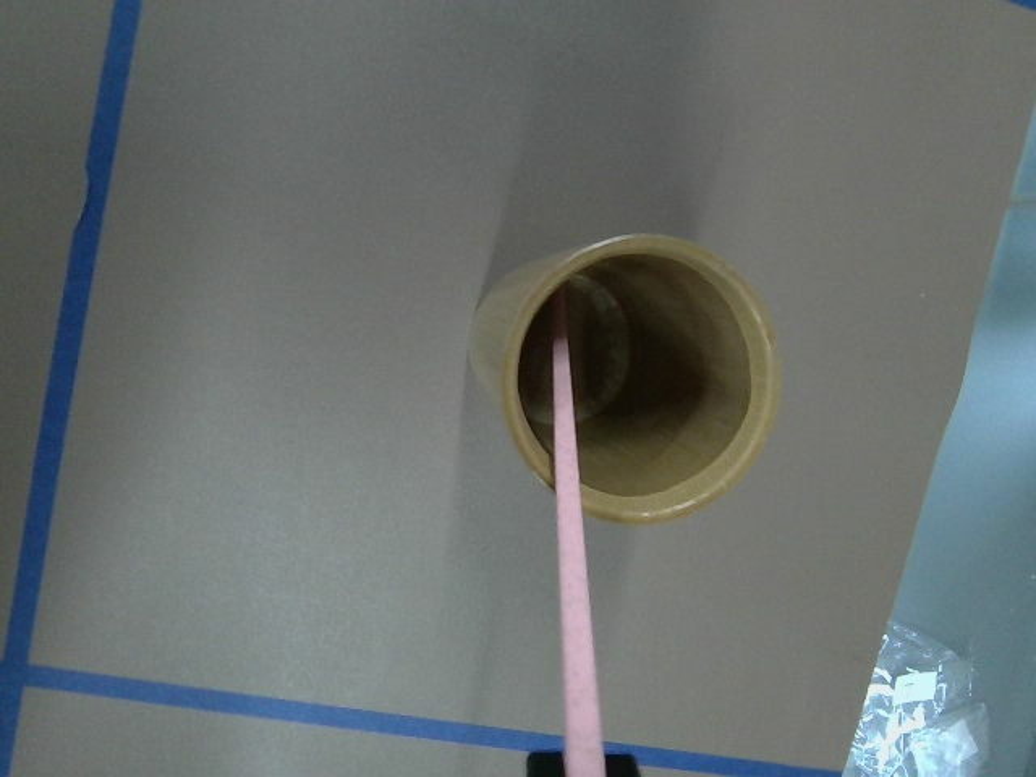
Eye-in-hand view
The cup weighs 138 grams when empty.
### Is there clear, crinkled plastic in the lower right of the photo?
Yes, there is

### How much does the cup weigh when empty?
138 grams

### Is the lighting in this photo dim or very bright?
Fairly dim

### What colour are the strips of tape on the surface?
Blue

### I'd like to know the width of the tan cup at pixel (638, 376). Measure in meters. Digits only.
0.082

